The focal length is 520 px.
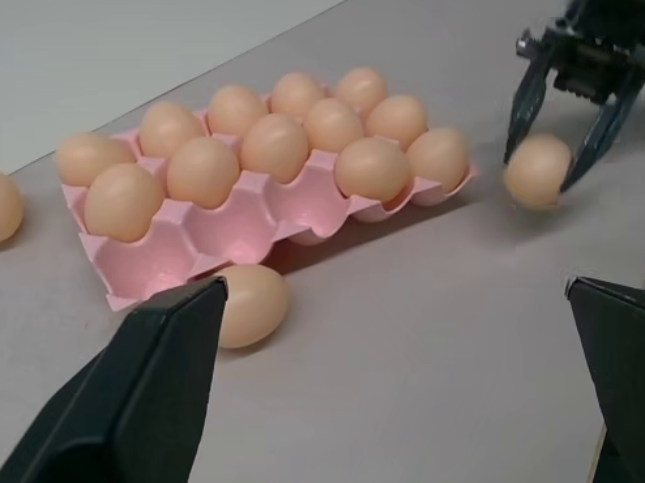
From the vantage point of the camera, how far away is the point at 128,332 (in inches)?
2.96

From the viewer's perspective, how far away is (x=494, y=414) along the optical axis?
223 millimetres

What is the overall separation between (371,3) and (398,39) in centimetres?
10.5

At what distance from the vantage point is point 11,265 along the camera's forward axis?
0.28 meters

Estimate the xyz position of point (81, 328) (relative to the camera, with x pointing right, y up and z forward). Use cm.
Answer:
(-11.7, -4.3, 25.3)

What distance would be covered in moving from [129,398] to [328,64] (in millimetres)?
457

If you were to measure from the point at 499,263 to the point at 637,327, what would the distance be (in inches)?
8.73

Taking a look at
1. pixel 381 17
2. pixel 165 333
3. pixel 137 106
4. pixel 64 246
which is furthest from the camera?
pixel 381 17

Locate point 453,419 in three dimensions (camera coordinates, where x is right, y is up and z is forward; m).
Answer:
(0.058, -0.079, 0.221)

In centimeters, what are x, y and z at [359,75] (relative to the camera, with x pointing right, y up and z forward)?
(2.7, 11.8, 37.0)

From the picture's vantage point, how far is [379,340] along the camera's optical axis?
25.3 cm

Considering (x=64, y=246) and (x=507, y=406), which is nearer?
(x=507, y=406)

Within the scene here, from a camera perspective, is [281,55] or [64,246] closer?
[64,246]

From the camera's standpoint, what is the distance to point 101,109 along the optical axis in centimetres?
40.9

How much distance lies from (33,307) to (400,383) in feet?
0.61

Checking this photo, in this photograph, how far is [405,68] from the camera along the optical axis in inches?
18.92

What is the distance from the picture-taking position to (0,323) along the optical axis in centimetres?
25.4

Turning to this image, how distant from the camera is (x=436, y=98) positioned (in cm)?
43.9

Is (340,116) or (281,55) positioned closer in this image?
(340,116)

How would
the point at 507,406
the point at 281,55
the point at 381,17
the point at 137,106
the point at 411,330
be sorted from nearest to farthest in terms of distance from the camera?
the point at 507,406, the point at 411,330, the point at 137,106, the point at 281,55, the point at 381,17

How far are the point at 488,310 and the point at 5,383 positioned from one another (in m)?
0.23

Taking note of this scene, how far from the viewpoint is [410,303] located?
27.0 cm

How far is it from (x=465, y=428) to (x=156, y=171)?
0.685 ft
